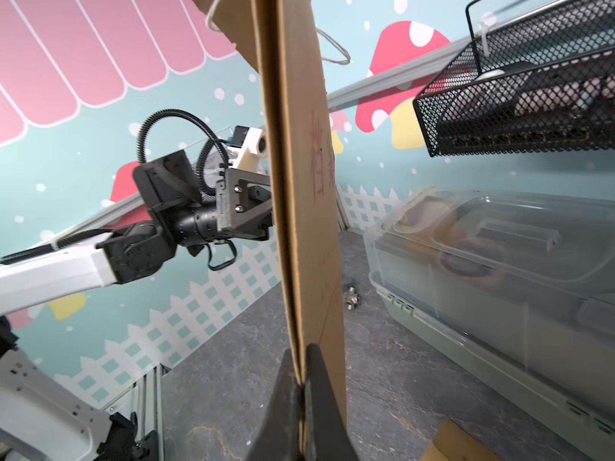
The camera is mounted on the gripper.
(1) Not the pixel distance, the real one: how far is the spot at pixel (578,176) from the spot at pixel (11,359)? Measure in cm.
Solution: It's about 83.3 cm.
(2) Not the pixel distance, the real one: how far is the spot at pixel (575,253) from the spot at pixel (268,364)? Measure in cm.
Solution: It's about 56.1 cm.
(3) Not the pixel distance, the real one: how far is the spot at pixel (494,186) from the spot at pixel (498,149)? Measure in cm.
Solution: It's about 24.0 cm.
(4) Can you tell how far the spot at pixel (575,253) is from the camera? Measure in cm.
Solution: It's 28.6 cm away.
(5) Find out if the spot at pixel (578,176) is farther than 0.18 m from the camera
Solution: yes
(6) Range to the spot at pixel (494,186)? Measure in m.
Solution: I'd estimate 0.490 m.
